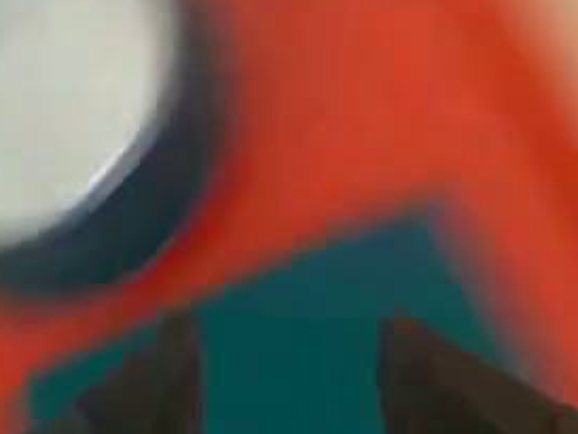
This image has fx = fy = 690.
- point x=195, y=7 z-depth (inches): 13.8
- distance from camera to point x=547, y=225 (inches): 12.6
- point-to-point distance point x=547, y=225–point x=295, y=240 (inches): 4.5
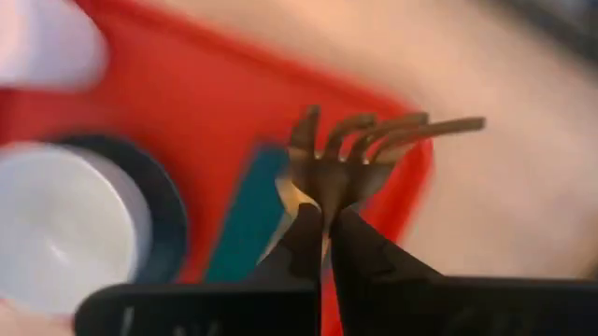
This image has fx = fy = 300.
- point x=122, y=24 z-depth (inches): 12.1
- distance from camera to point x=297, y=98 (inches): 12.2
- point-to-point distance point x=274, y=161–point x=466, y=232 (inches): 8.6
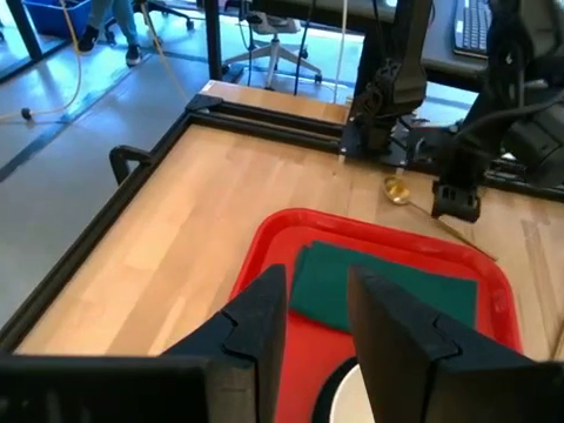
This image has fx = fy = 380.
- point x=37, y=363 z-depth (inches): 1.4
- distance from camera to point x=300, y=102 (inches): 32.7
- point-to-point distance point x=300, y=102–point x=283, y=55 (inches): 70.7
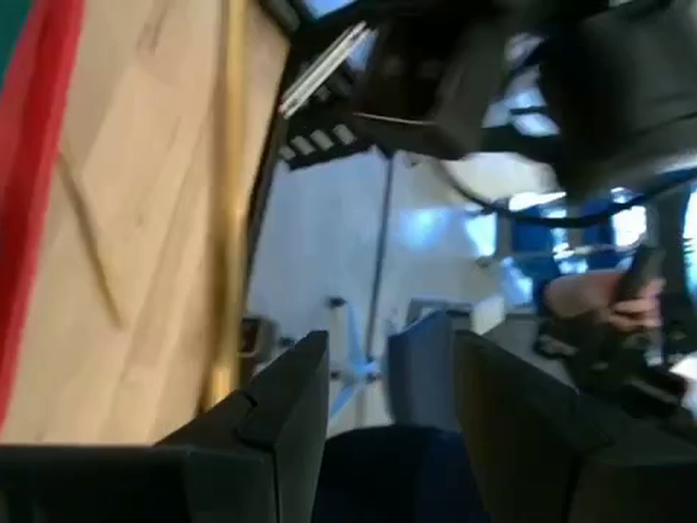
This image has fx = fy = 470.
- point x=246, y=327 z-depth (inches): 19.6
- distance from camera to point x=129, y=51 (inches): 17.4
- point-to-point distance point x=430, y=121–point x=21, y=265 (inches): 12.1
